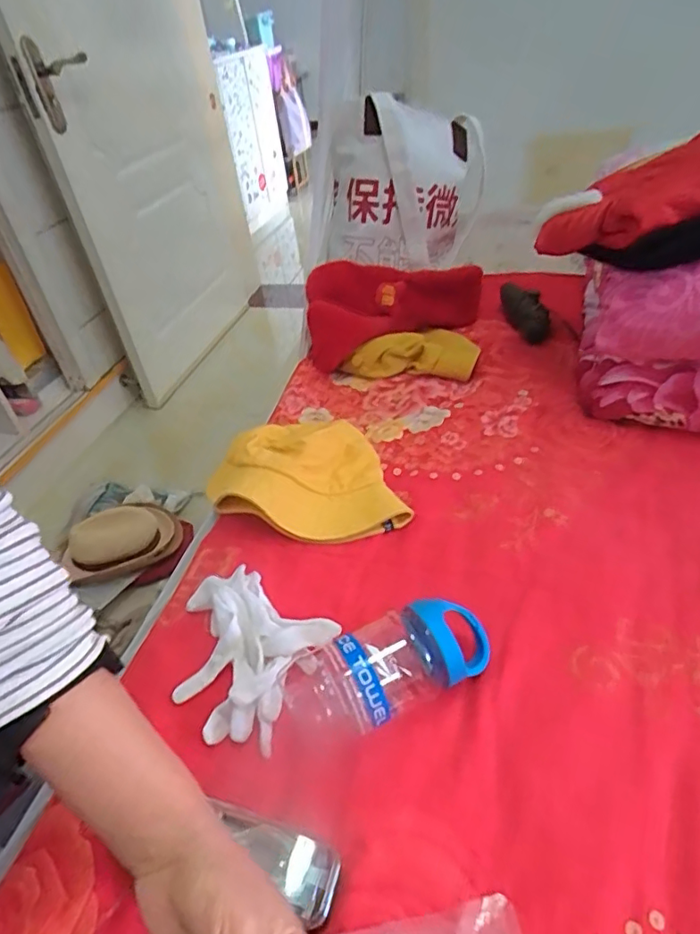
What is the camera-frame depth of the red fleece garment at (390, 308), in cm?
87.0
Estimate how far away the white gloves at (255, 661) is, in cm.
50.6
